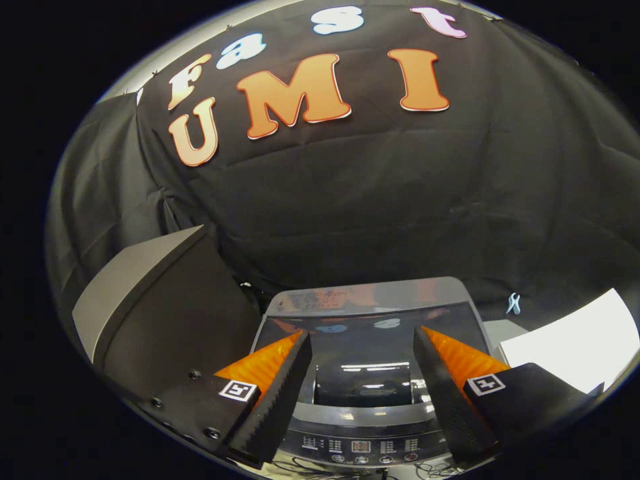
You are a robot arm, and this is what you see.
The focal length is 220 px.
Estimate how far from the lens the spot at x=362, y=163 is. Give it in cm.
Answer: I'd estimate 69.7 centimetres.
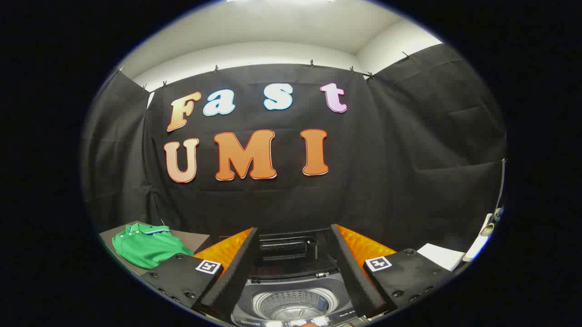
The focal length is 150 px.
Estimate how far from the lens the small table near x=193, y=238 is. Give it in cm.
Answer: I'd estimate 33.9 centimetres.
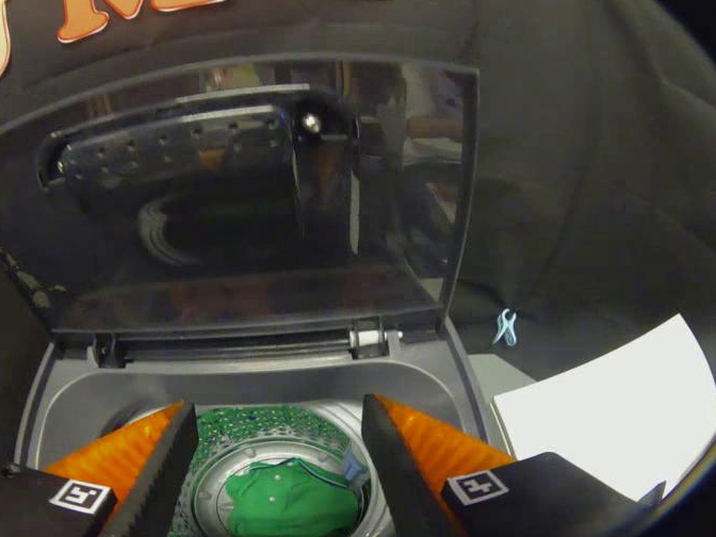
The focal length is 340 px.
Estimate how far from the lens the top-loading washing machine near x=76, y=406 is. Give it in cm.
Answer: I'd estimate 20.9 centimetres.
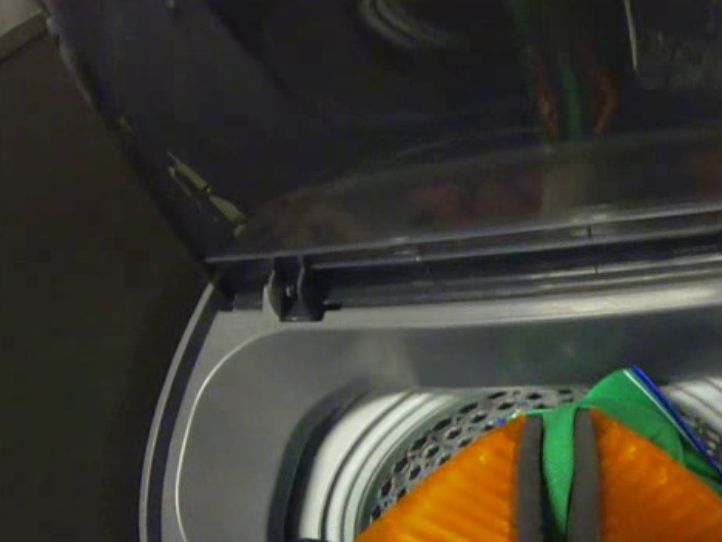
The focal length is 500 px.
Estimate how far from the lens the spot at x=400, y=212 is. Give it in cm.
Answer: I'd estimate 22.8 centimetres.
